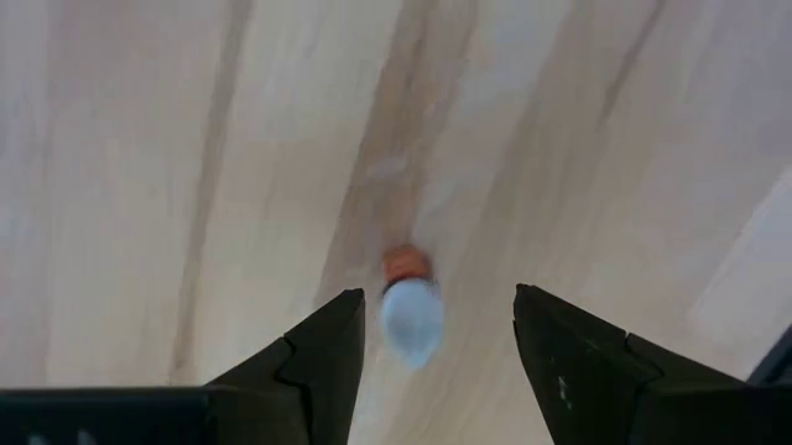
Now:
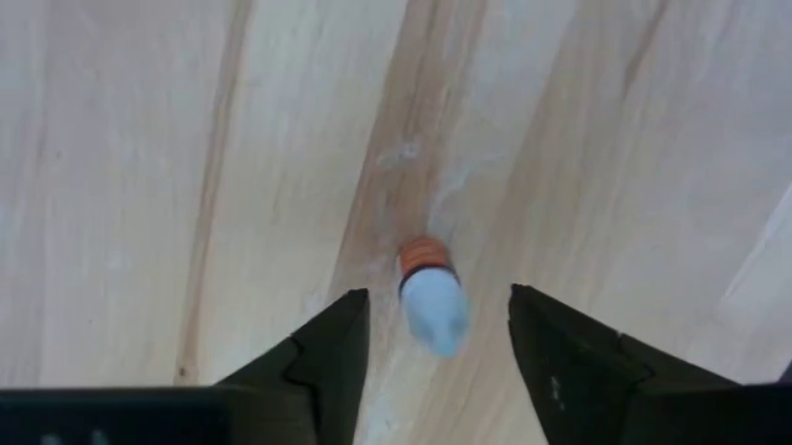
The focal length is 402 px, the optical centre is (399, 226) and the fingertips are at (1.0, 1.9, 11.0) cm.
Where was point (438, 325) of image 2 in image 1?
[415, 334]
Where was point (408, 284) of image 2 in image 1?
[389, 293]
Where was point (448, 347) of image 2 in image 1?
[423, 355]
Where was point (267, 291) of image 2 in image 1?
[259, 292]
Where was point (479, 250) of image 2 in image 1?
[459, 260]
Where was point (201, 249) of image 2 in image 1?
[196, 250]
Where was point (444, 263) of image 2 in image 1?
[425, 273]
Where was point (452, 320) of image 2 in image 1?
[428, 329]
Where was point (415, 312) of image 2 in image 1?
[393, 320]
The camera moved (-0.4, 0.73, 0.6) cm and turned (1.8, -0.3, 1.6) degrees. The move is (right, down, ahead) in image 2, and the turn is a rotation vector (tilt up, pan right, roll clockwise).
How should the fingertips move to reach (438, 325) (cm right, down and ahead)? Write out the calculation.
Match in image 1: (415, 334)
Lens distortion: small
Without the rotation = (415, 334) rotated by (-1.8, 0.3, -1.6) degrees = (420, 347)
Disparity in y = 347 - 325 = 22 px
Pixels from centre = 347 - 226 = 121 px
Depth = (focal length * move down - pixels from centre * move ahead) / disparity = (402 * 0.73 - 121 * 0.6) / 22 = (293.46 - 72.6) / 22 = 220.86 / 22 = 10.0 cm
Right of the camera = (x - centre x) * depth / focal length = (438 - 399) * 10.0 / 402 = 1.0 cm
Down from the camera = (y - centre y) * depth / focal length = (325 - 226) * 10.0 / 402 = 2.5 cm
From the fingertips = (right, down, depth) - fingertips = (1.0, 2.5, 10.0) - (1.0, 1.9, 11.0) = (0.0, 0.6, -1.0) cm
If I closed now, would that point be between the fingertips? yes
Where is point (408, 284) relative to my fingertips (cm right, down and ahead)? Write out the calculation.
Match in image 1: (389, 293)
Lens distortion: small
Without the rotation = (389, 293) rotated by (-1.8, 0.3, -1.6) degrees = (393, 306)
Disparity in y = 306 - 284 = 22 px
Pixels from centre = 306 - 226 = 80 px
Depth = (focal length * move down - pixels from centre * move ahead) / disparity = (402 * 0.73 - 80 * 0.6) / 22 = (293.46 - 48) / 22 = 245.46 / 22 = 11.2 cm
Right of the camera = (x - centre x) * depth / focal length = (408 - 399) * 11.2 / 402 = 0.3 cm
Down from the camera = (y - centre y) * depth / focal length = (284 - 226) * 11.2 / 402 = 1.6 cm
From the fingertips = (right, down, depth) - fingertips = (0.3, 1.6, 11.2) - (1.0, 1.9, 11.0) = (-0.7, -0.3, 0.2) cm
If I closed now, would that point be between the fingertips? yes
